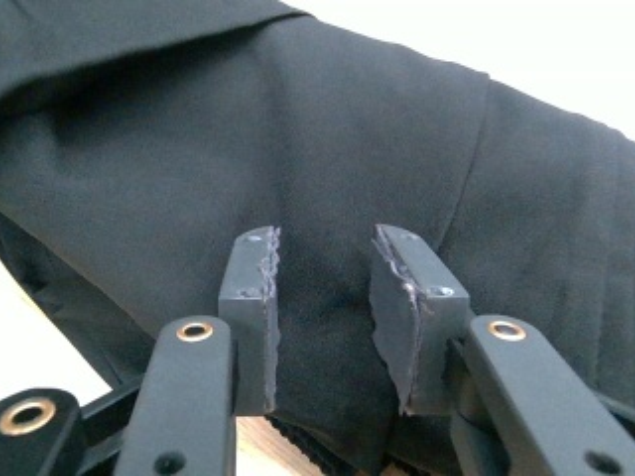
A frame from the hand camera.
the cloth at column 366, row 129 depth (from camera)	0.114 m
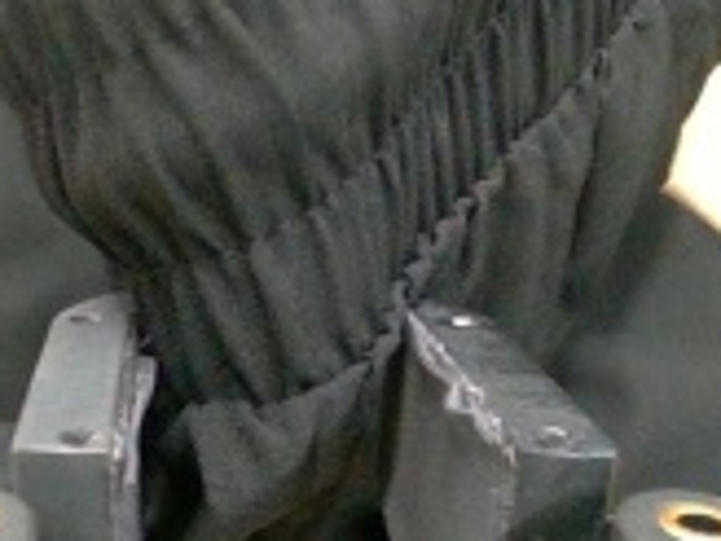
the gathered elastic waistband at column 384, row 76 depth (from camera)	0.103 m
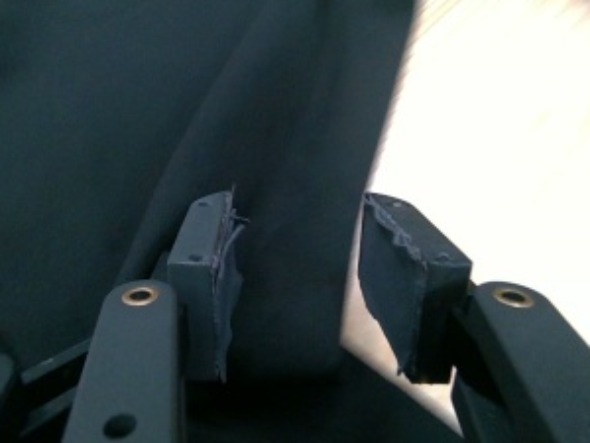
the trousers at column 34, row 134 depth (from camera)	0.136 m
